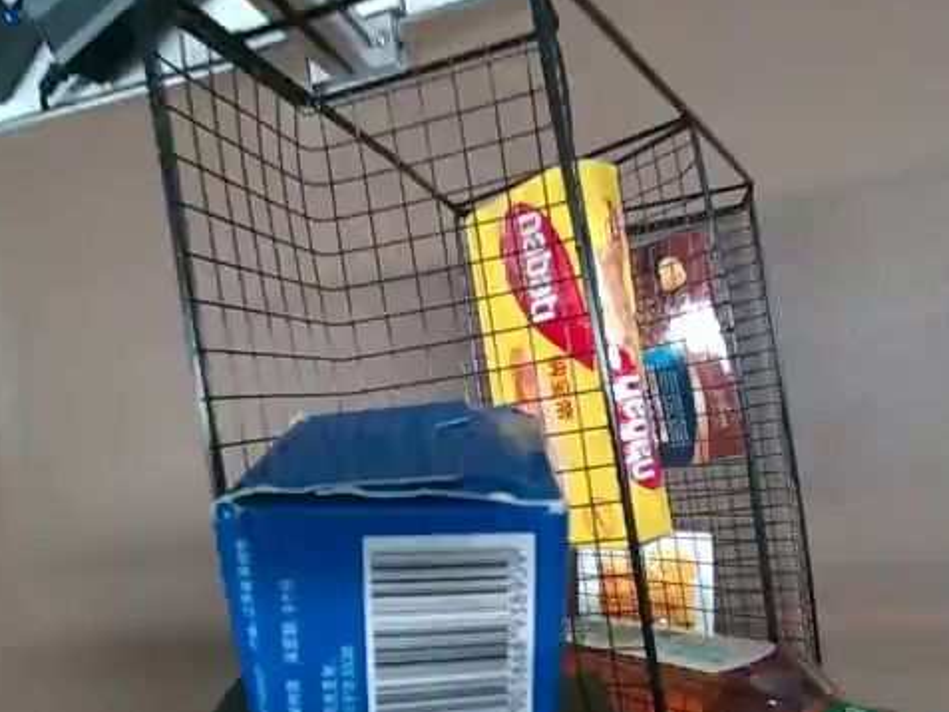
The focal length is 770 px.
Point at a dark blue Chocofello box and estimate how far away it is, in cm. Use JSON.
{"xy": [390, 539], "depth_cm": 10.0}
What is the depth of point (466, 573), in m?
0.10
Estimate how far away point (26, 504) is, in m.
0.75
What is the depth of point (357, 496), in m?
0.10
